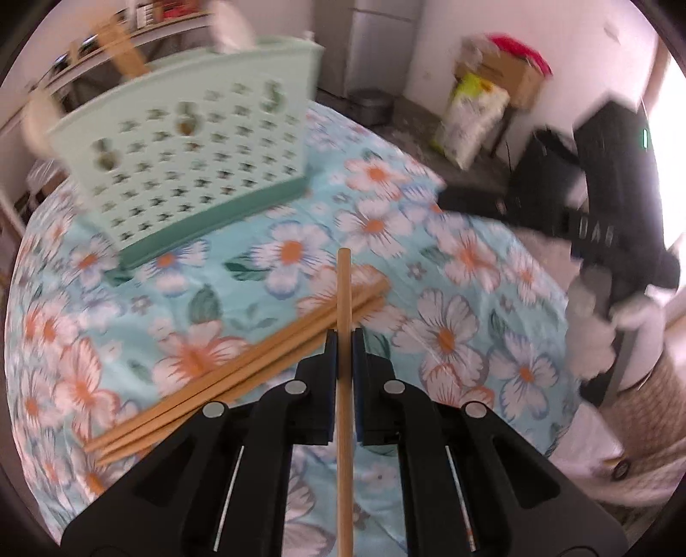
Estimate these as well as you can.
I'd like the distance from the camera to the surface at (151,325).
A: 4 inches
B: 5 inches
B: 5 inches
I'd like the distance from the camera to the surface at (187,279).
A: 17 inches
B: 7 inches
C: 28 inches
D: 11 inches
B: 7 inches
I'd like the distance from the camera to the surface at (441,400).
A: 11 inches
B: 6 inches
B: 6 inches
